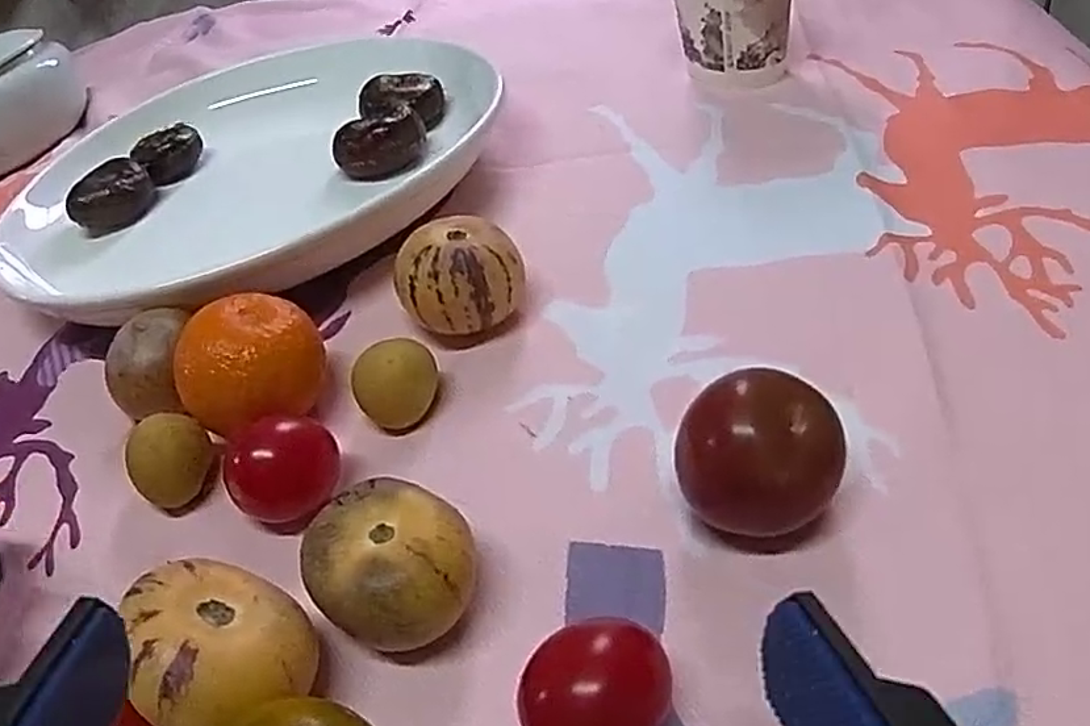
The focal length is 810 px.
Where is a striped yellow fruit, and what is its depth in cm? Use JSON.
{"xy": [458, 272], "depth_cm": 24.8}
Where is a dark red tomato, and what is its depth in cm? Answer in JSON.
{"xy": [596, 687], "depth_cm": 14.2}
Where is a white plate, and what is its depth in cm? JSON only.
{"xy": [267, 212], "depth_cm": 35.4}
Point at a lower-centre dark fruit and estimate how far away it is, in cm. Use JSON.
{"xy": [758, 450], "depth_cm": 16.8}
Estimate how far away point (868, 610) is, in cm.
16.1
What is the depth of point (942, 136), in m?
0.281
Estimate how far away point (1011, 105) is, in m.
0.284
